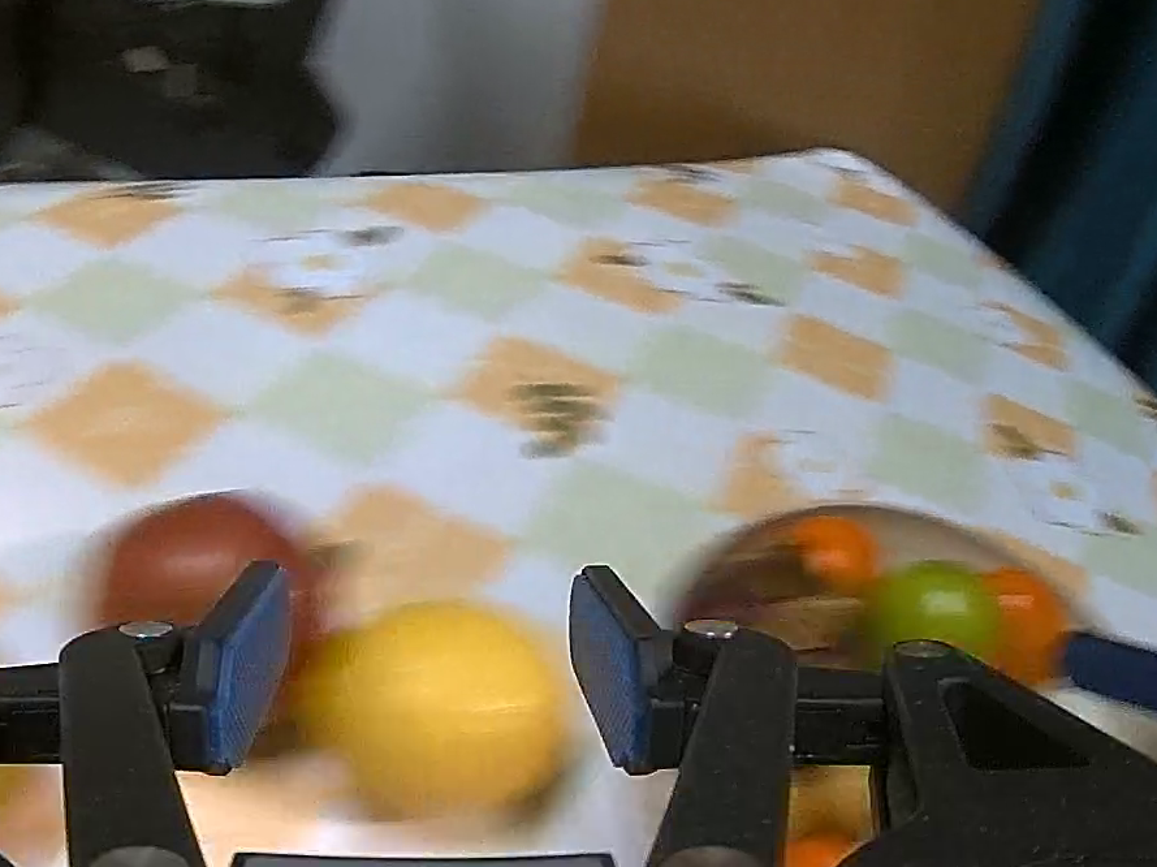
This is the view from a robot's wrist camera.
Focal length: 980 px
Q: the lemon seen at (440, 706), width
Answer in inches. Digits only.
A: 2.2
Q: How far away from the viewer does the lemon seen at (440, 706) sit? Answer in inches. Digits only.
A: 7.7
